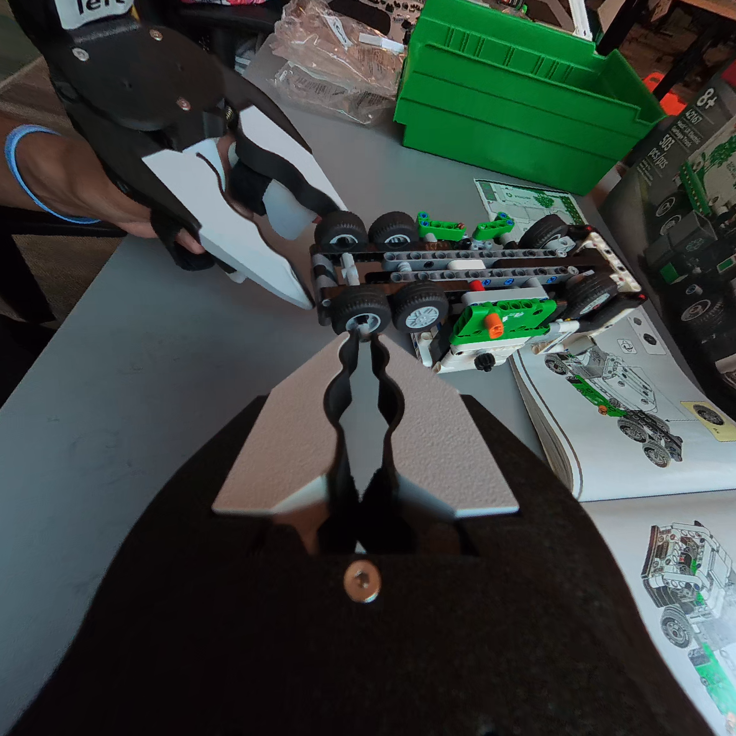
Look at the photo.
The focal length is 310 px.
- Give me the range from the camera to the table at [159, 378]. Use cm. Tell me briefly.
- 20.5 cm.
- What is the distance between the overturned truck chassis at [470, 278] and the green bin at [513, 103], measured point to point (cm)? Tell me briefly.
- Looks like 31.7 cm.
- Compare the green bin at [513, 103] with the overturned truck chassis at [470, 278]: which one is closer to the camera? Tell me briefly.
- It's the overturned truck chassis.
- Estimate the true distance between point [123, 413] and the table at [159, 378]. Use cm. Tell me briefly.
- The distance is about 2.8 cm.
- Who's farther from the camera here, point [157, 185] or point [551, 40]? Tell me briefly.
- I think point [551, 40].
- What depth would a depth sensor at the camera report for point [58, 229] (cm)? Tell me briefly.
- Close to 30.9 cm.
